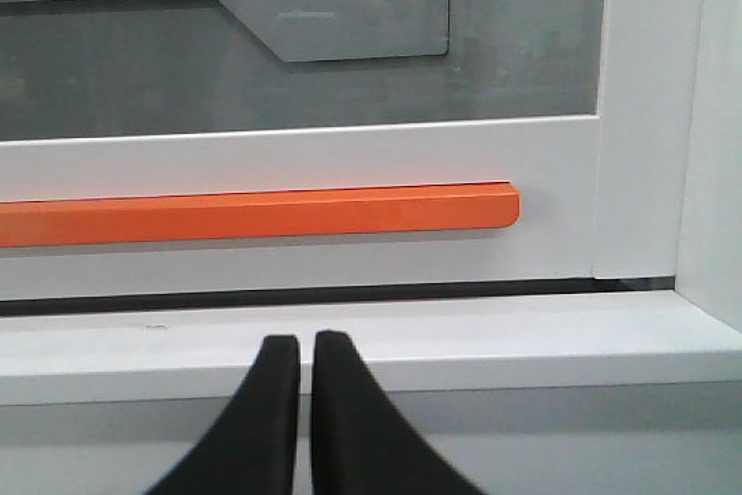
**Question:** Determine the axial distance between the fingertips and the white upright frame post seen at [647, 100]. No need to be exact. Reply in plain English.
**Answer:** Roughly 297 millimeters ahead of the tips.

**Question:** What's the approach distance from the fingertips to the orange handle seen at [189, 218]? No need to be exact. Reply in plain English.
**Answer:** 279 millimeters forward.

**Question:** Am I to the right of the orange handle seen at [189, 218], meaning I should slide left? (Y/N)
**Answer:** Y

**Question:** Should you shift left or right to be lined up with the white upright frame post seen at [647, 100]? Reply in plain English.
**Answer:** Confirmed: right.

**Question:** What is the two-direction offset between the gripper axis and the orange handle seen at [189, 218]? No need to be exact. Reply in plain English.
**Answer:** Move 68 millimeters left and 77 millimeters down.

